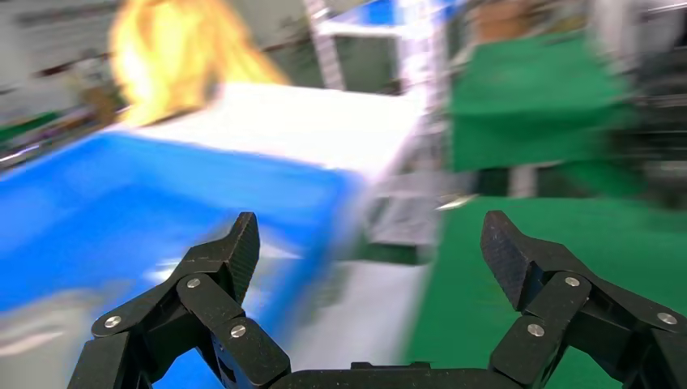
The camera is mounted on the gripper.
depth of the spot at pixel x=386, y=353
(Unit: inches)
Answer: It's 26.2 inches away.
What's the distance to the spot at pixel x=464, y=223 from the camera position? (Unit: inches)
Answer: 29.8 inches or so.
Need depth of the spot at pixel x=367, y=341 from the camera. (Unit: inches)
Answer: Estimated at 27.4 inches.
I need the actual distance from the spot at pixel x=367, y=341 to the spot at pixel x=474, y=336, not the on-screen one. (Unit: inches)
Answer: Around 9.3 inches, point to point.
